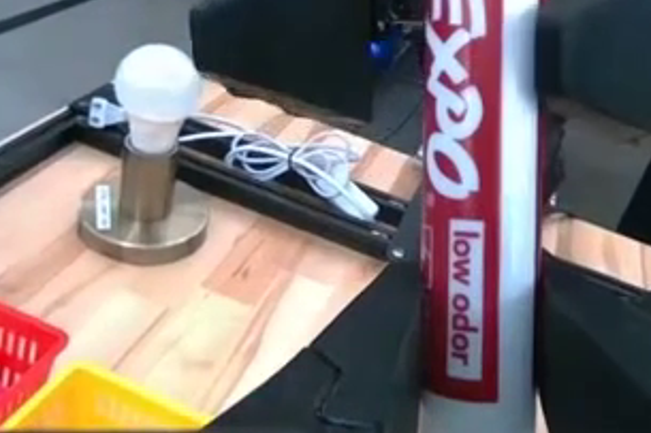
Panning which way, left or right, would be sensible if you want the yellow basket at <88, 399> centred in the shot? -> left
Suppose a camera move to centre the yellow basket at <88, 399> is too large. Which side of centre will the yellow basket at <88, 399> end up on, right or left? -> right
